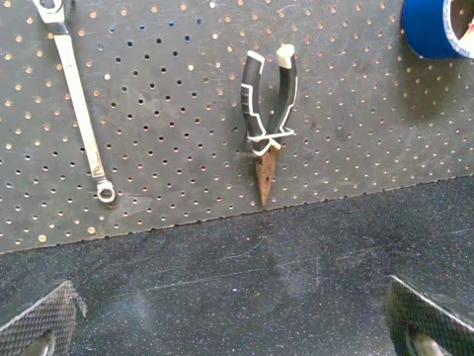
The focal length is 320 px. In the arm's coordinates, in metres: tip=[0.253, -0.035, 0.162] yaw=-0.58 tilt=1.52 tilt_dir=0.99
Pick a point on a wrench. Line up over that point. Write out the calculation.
Wrench: at (82, 109)
Where the gripper would land: below the image
Gap right in the image: about -0.142 m
Gap up in the image: about 0.212 m
Image right, in the arm's axes = (cos(yaw), sin(yaw)) = (cos(-0.58), sin(-0.58)) = (0.836, -0.548)
Image up, in the arm's axes = (-sin(yaw), cos(yaw)) = (0.548, 0.836)
Move = gap right * image right + gap up * image up = -0.142 * (0.836, -0.548) + 0.212 * (0.548, 0.836) = (-0.003, 0.255) m
Goal = tip + move = (0.253, -0.035) + (-0.003, 0.255) = (0.250, 0.220) m
Length of the move = sqrt((-0.003)^2 + 0.255^2) = 0.255 m
Lined up to begin with (within 0.02 m)? 0.255 >= 0.02, so no
